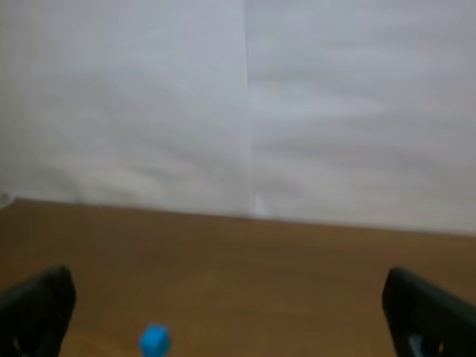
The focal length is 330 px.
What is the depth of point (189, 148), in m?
0.73
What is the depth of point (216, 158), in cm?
72.0
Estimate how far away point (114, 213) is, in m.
0.83
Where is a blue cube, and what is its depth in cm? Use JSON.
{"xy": [154, 340], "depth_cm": 40.5}
